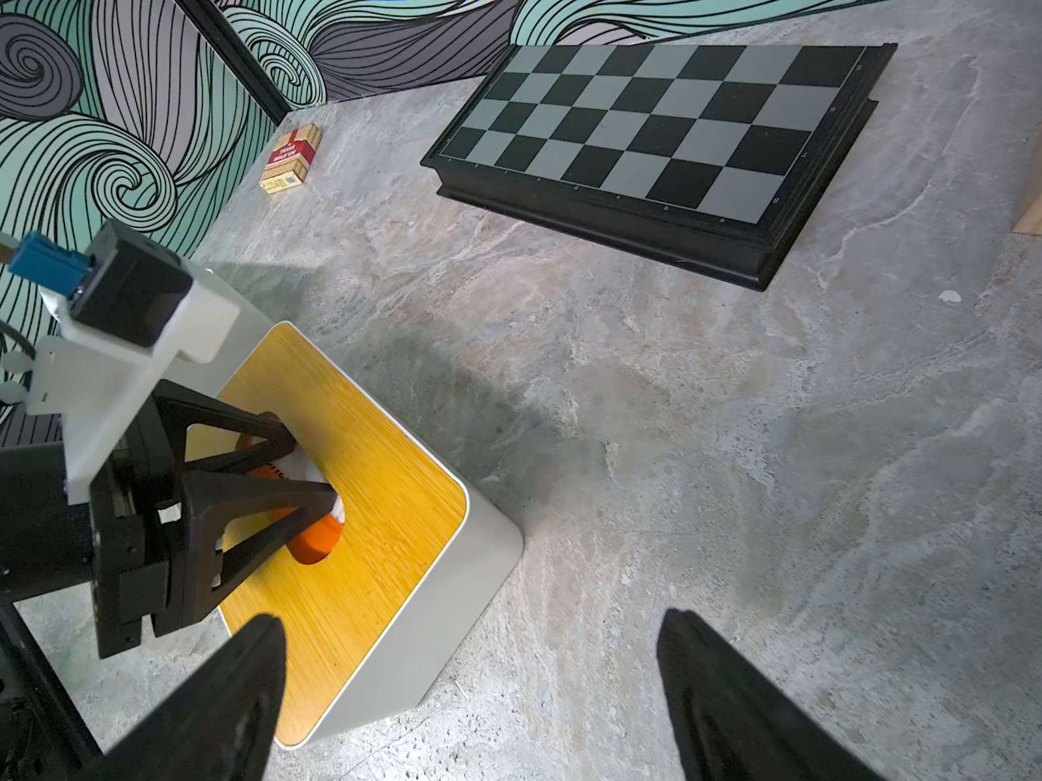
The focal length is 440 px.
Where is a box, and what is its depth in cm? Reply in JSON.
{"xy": [286, 169], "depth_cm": 57.7}
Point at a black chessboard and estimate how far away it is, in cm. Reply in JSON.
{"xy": [669, 150], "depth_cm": 30.0}
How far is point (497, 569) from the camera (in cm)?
25.2
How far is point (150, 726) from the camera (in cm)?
6.6
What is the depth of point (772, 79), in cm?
29.1
